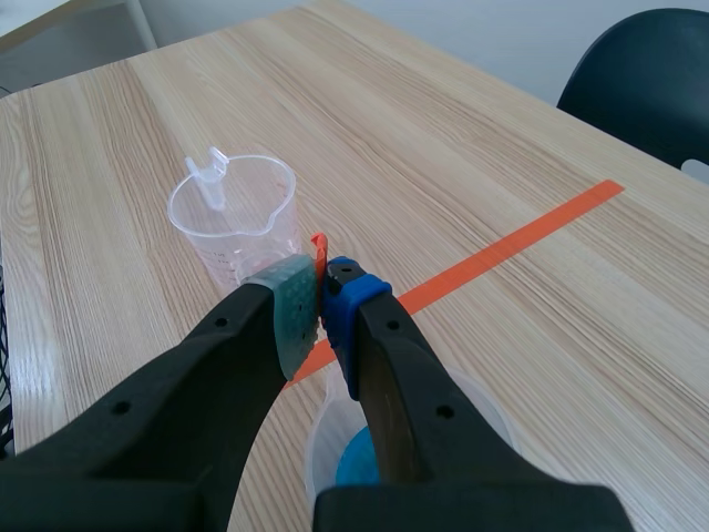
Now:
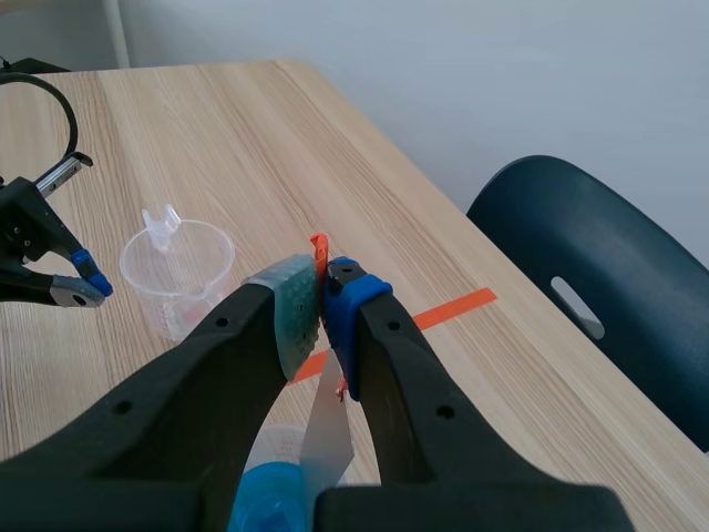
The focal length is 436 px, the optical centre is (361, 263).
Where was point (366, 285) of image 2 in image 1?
on the gripper
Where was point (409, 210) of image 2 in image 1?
[487, 115]
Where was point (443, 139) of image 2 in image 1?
[503, 52]
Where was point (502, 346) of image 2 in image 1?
[648, 242]
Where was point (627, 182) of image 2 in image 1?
out of view
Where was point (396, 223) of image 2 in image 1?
[475, 132]
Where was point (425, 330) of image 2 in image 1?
[543, 240]
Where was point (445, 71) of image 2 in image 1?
out of view
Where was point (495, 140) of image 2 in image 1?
[567, 35]
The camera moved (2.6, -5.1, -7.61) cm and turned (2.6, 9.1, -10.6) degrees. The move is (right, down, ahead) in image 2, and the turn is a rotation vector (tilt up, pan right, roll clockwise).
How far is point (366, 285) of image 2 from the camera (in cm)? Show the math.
Match in image 1: it moves with the camera, so can't triangulate
Depth ≈ 10.5 cm
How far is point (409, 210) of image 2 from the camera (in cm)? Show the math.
Match in image 1: (487, 115)
Lens distortion: small
Without the rotation = (487, 115) rotated by (-2.6, -9.1, 10.6) degrees = (436, 160)
Disparity in y = 160 - 210 = -50 px
Pixels from centre = 160 - 263 = -103 px
Depth = (focal length · move down - pixels from centre · move ahead) / disparity = (436 · (-5.1) - (-103) · (-7.61)) / (-50) = (-2223.6 - 783.83) / (-50) = -3007.43 / (-50) = 60.1 cm
